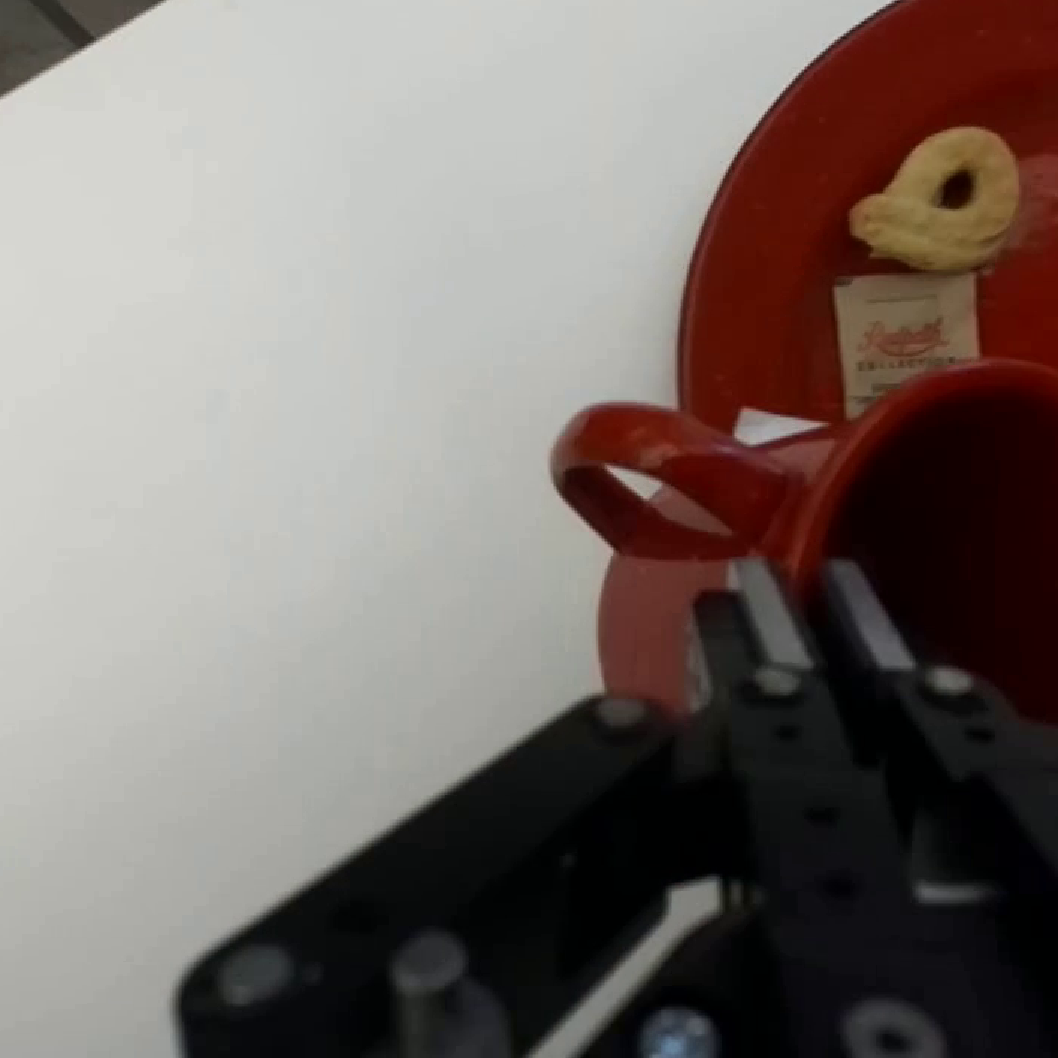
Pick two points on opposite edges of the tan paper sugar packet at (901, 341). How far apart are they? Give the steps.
Physical size ≈ 4.2 cm
Edge pixels: (838, 348), (976, 334)
Size in the image = √((976 - 838)² + (348 - 334)²) = 139 px
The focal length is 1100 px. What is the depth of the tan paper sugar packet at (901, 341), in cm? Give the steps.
Depth = focal length · physical size / size in the image = 1100 · 4.2 / 139 = 33.2 cm
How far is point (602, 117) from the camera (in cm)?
34.8
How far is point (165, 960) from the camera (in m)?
0.347
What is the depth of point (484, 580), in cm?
34.7
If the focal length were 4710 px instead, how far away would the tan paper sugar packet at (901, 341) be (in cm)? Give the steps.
Depth = focal length · physical size / size in the image = 4710 · 4.2 / 139 = 142.3 cm
